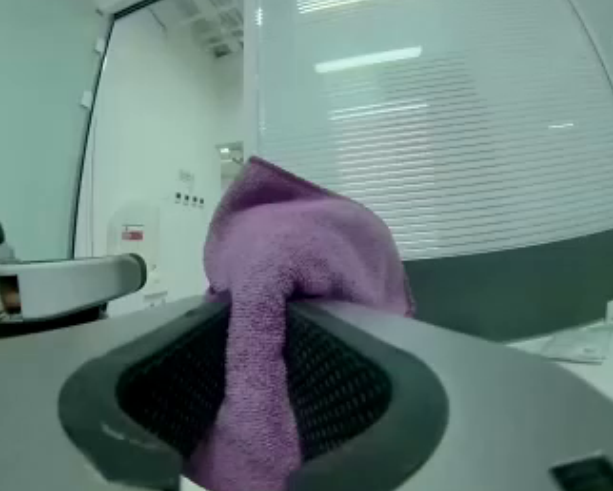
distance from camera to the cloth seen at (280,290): 108 mm
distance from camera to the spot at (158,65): 1771 mm
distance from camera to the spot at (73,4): 812 mm
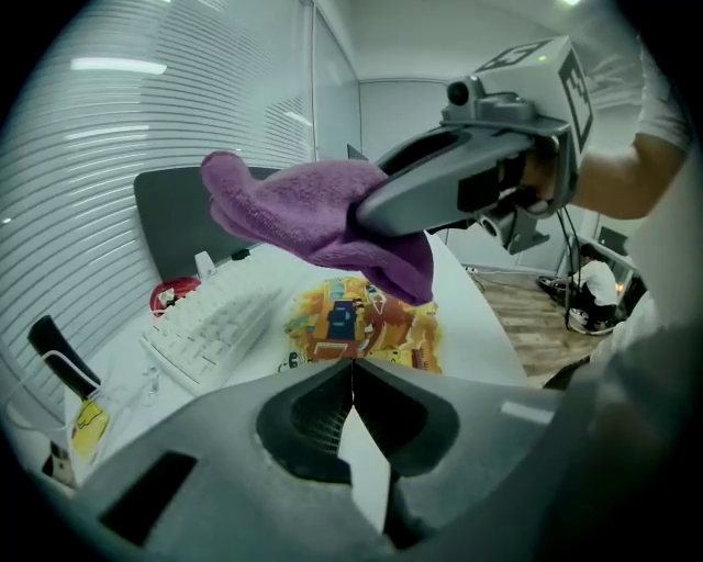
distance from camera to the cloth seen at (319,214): 94 mm
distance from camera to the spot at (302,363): 152 mm
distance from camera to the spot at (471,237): 1807 mm
